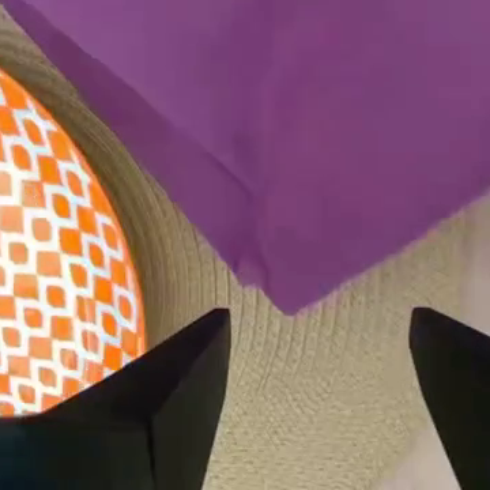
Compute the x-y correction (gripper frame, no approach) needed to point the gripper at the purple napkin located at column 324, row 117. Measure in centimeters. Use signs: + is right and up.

(0.5, 4.5)

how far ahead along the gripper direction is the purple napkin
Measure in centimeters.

5.2

